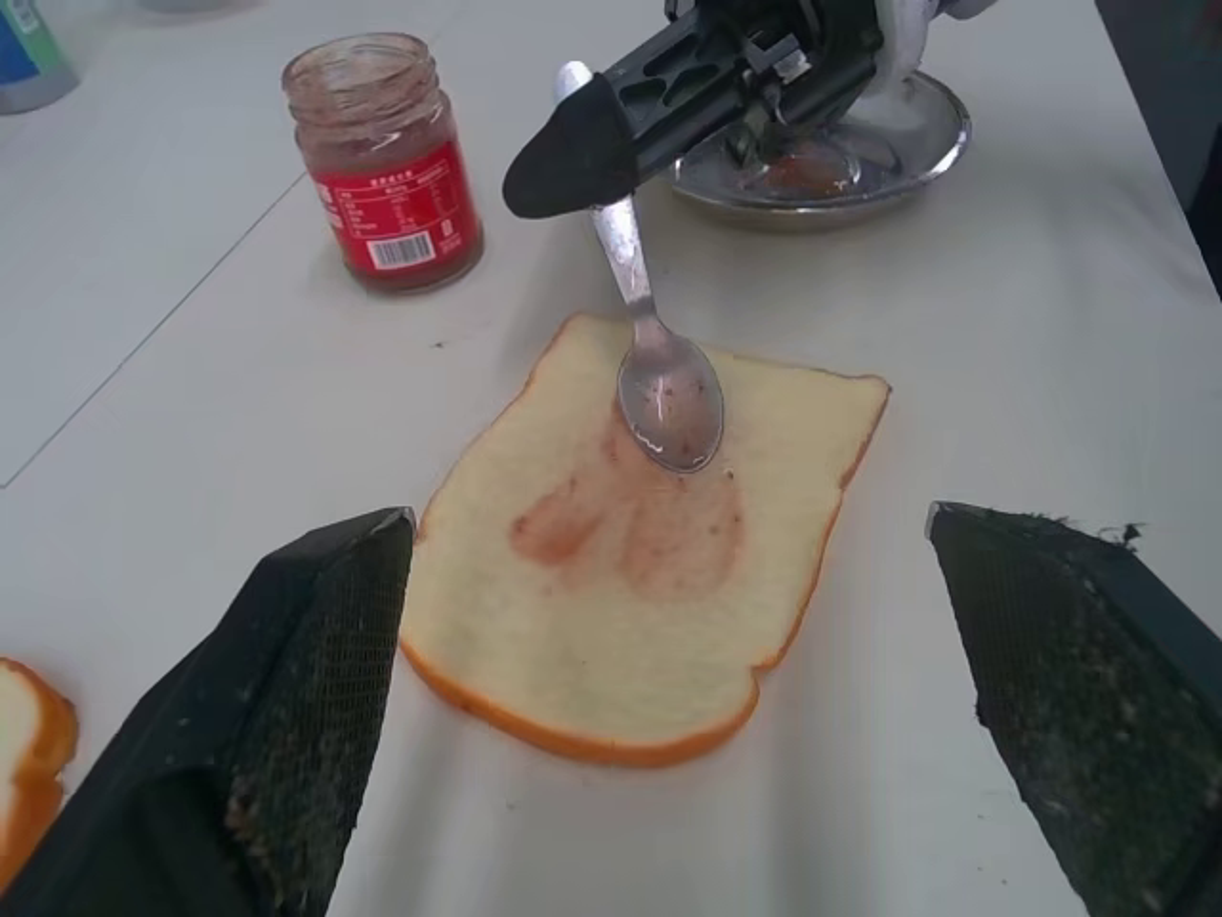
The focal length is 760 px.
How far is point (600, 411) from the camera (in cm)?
22.9
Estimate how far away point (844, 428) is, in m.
0.222
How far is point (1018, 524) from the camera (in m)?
0.085
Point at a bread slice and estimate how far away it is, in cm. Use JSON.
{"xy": [571, 614], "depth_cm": 19.0}
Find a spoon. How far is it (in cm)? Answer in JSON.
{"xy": [657, 373], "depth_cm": 23.3}
